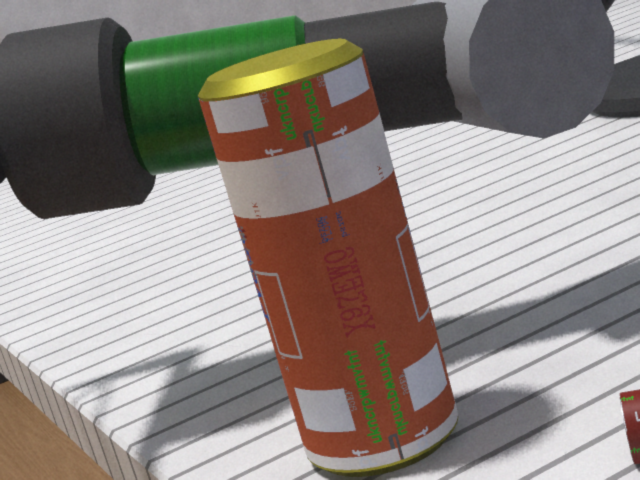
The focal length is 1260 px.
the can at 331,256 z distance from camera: 379 mm.
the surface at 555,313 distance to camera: 494 mm.
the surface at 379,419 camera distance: 394 mm.
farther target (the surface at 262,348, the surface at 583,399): The surface at 262,348.
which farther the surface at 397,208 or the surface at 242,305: The surface at 242,305.
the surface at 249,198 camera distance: 382 mm.
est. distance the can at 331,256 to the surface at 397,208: 28 mm.
